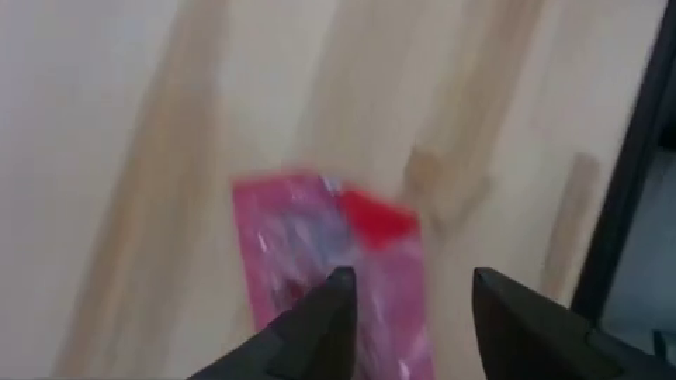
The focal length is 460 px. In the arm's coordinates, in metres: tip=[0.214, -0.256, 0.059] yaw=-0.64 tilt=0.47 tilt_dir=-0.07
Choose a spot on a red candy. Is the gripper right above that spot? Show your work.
Red candy: at (392, 296)
Where the gripper would land: (341, 245)
Error right in the picture ≈ 0.021 m
Error up in the picture ≈ -0.021 m
Picture right, in the arm's axes = (cos(yaw), sin(yaw)) = (cos(-0.64), sin(-0.64)) = (0.802, -0.597)
Picture up, in the arm's axes = (-sin(yaw), cos(yaw)) = (0.597, 0.802)
Move = error right × picture right + error up × picture up = 0.021 × (0.802, -0.597) + (-0.021) × (0.597, 0.802) = (0.004, -0.029) m
Goal = tip + move = (0.214, -0.256) + (0.004, -0.029) = (0.218, -0.285) m
Distance to move = √(0.004² + (-0.029)²) = 0.029 m
Lined up (within 0.02 m)? 0.029 ≥ 0.02, so no
